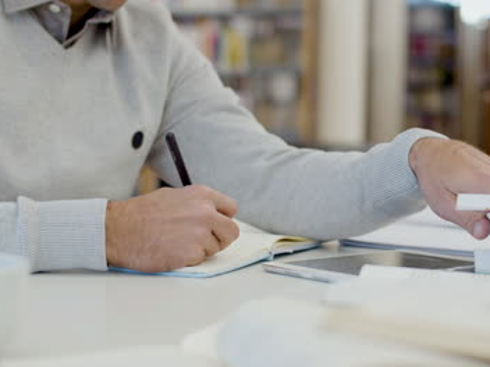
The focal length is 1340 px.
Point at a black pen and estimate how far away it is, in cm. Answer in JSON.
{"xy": [178, 159], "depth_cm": 138.0}
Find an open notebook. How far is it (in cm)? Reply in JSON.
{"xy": [241, 252], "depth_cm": 121.9}
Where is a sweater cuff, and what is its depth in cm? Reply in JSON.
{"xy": [63, 234], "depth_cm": 112.7}
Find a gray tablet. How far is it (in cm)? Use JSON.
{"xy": [365, 259], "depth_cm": 120.1}
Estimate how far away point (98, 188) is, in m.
1.44
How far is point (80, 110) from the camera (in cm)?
141.4
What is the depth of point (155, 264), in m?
1.13
